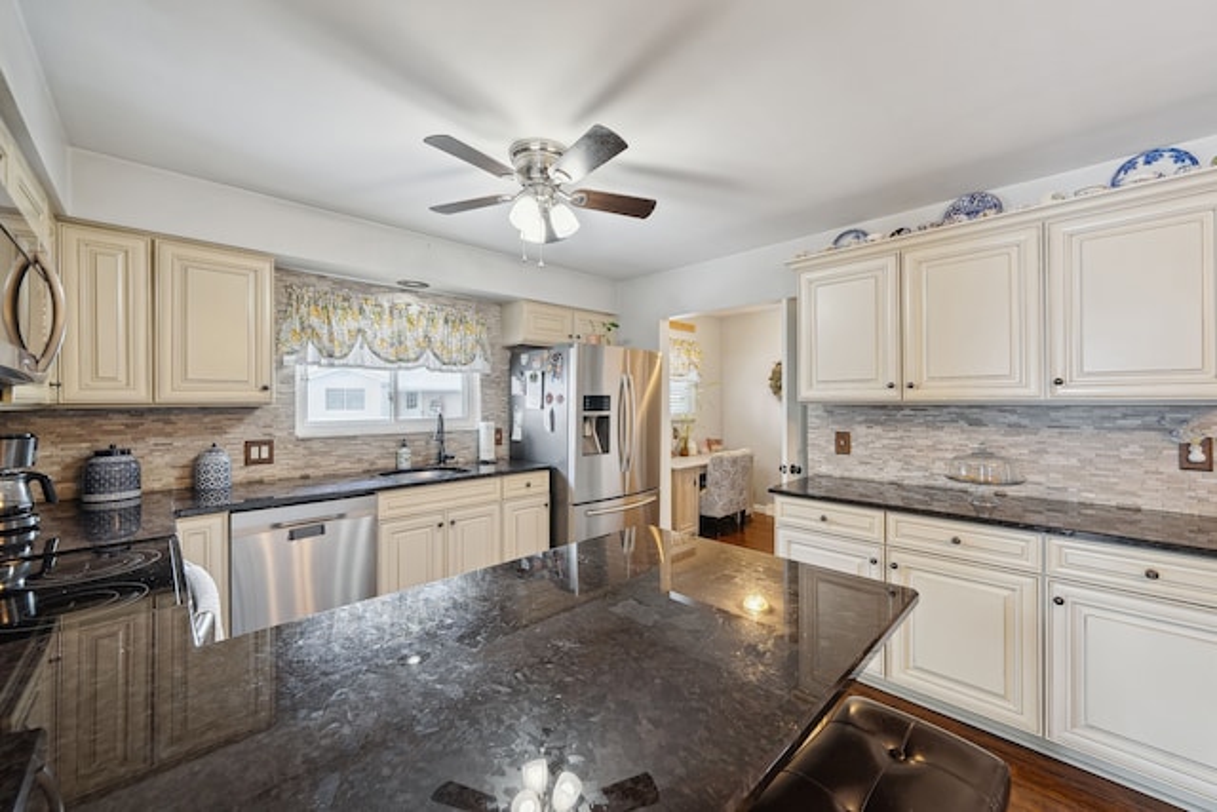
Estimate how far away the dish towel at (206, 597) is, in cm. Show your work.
Endpoints: (190, 561), (202, 645)
True size ≈ 23.7 cm
Size in the image = √((202 − 190)² + (645 − 561)²) = 85 px
Focal length ≈ 510 px
Distance from the camera = focal length × true size / size in the image = 510 × 23.7 / 85 = 142.2 cm
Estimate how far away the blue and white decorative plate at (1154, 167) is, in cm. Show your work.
Endpoints: (1109, 180), (1199, 160)
True size ≈ 36.5 cm
Size in the image = √((1199 − 1109)² + (180 − 160)²) = 92 px
Distance from the camera = focal length × true size / size in the image = 510 × 36.5 / 92 = 202.3 cm
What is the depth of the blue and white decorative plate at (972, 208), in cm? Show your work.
Endpoints: (941, 217), (1003, 203)
True size ≈ 30.6 cm
Size in the image = √((1003 − 941)² + (217 − 203)²) = 64 px
Distance from the camera = focal length × true size / size in the image = 510 × 30.6 / 64 = 243.8 cm
